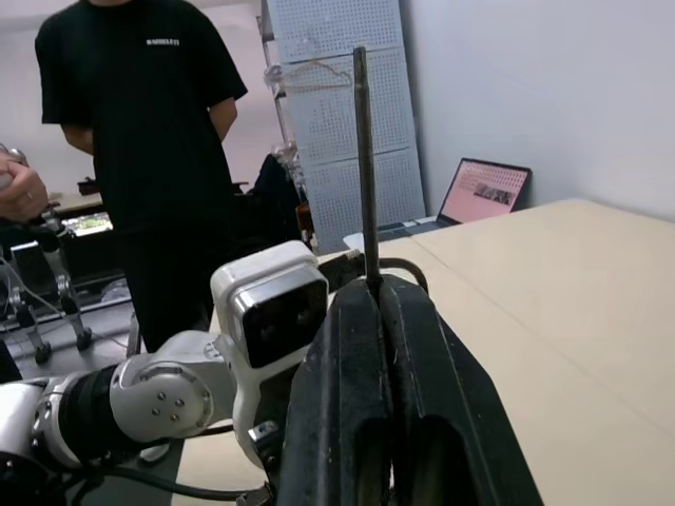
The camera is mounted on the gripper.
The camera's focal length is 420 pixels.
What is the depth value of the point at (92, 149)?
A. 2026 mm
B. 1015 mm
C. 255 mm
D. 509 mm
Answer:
B
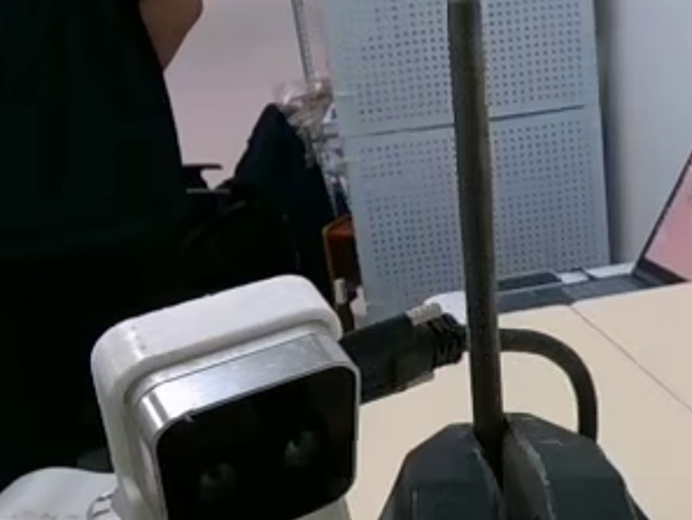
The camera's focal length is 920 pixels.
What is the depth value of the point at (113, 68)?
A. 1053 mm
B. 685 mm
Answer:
A
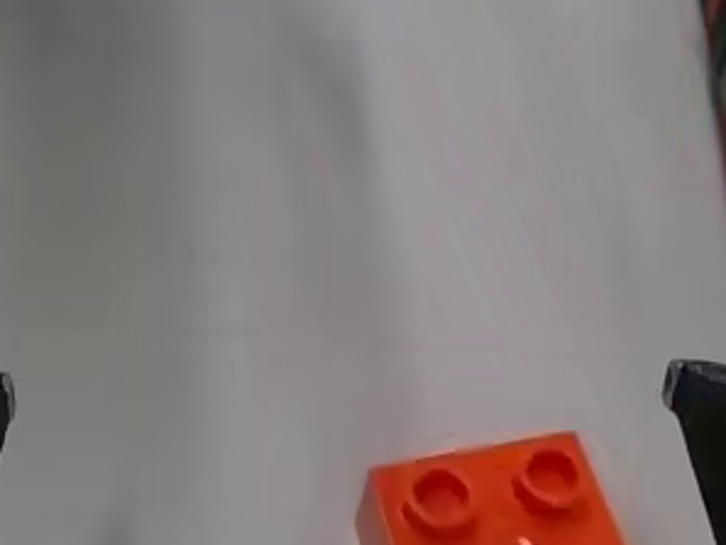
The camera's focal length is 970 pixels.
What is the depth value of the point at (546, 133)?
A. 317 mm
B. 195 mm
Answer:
B
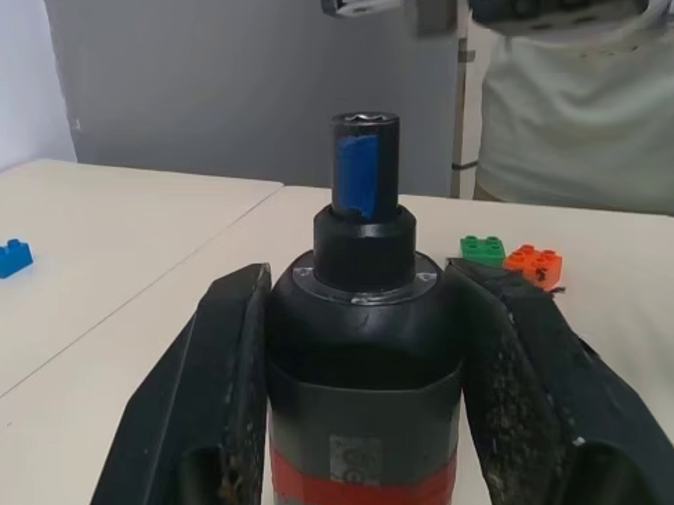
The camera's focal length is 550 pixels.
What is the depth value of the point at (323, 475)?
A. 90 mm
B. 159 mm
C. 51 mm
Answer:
A
